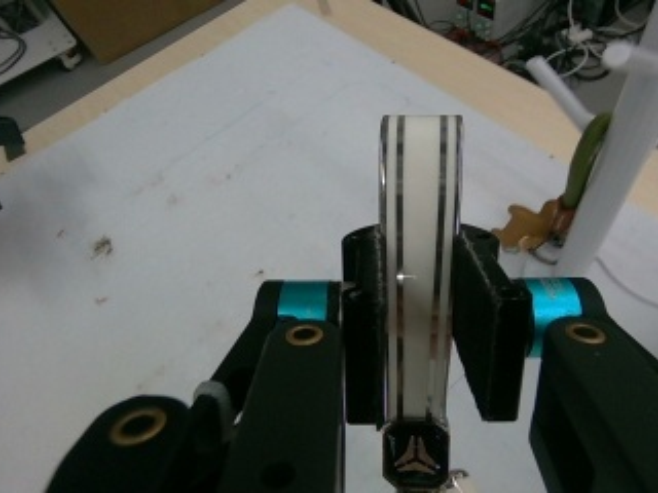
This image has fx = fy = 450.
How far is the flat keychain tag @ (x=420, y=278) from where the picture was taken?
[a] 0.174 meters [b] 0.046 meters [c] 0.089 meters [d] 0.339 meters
c

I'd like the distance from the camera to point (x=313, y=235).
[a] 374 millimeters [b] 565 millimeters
a

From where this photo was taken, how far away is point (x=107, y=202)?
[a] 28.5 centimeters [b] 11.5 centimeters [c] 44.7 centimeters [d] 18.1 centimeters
c

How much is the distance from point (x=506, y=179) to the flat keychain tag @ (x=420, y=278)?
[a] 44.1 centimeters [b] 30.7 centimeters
b

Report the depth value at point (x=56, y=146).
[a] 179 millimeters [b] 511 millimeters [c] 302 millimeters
b

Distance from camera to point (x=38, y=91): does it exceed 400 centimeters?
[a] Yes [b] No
b

